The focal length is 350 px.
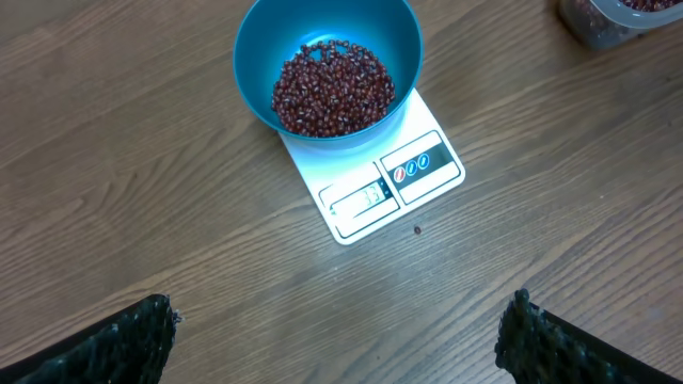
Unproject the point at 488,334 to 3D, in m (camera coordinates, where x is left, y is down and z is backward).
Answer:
(-0.144, 0.140, -0.341)

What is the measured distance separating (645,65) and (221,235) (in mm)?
510

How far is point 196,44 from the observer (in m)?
0.435

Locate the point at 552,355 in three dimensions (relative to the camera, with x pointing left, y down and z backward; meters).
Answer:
(-0.046, 0.036, -0.076)

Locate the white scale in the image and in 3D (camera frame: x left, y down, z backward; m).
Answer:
(390, 182), at (-0.049, -0.011, -0.361)

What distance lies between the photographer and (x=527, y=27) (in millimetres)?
405

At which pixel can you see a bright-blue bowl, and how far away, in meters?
(256,43), 0.335 meters

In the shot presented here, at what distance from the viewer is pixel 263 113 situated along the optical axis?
318 millimetres

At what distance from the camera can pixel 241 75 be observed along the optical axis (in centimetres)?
31.0

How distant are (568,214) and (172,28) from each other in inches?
20.44

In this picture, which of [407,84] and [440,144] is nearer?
[407,84]

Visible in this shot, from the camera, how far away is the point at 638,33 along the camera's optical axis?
355 millimetres

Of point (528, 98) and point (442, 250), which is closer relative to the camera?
point (442, 250)

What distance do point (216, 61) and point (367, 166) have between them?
238 millimetres

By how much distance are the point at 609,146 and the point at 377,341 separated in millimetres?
323

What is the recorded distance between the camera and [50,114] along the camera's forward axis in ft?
1.414

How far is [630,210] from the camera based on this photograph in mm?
355

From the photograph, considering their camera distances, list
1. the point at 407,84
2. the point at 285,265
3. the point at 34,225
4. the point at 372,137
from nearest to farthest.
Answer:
the point at 407,84 < the point at 372,137 < the point at 285,265 < the point at 34,225

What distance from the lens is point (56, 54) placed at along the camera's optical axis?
17.68 inches
